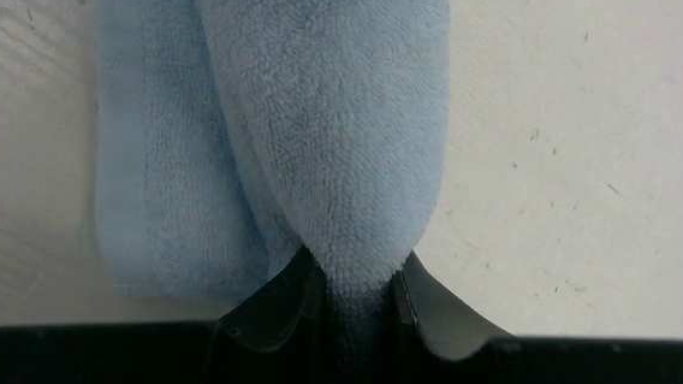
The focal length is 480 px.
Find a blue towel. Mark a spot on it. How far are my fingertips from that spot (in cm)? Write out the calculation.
Where the fingertips would meet: pixel (358, 245), depth ≈ 14.9 cm
Blue towel: pixel (274, 29), depth ≈ 13.1 cm
Ahead = object depth − fingertip depth = 13.1 − 14.9 = -1.8 cm
Right of the fingertips ≈ -2.3 cm
Down from the fingertips ≈ -6.2 cm
Straight-line distance = √(ahead² + right² + down²) = √((-1.8)² + (-2.3)² + (-6.2)²) = 6.9 cm
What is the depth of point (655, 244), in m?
0.270
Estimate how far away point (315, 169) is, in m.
0.123
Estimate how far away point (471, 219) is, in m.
0.211
